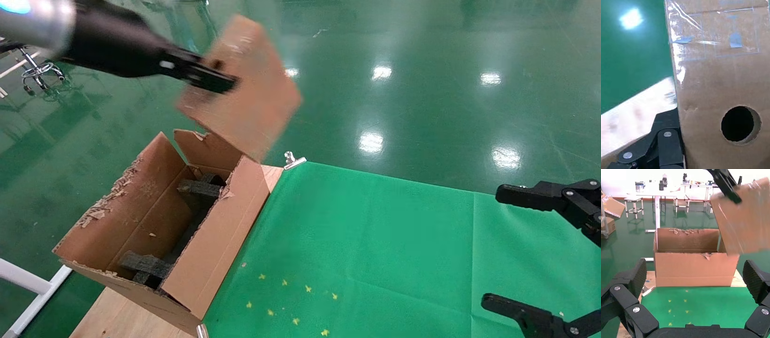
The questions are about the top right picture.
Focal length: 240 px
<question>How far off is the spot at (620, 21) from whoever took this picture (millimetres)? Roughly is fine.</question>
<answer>710 mm</answer>
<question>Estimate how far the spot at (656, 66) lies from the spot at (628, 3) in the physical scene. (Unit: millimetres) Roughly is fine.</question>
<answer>214 mm</answer>
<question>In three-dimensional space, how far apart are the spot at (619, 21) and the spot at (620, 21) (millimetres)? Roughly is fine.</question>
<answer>4 mm</answer>
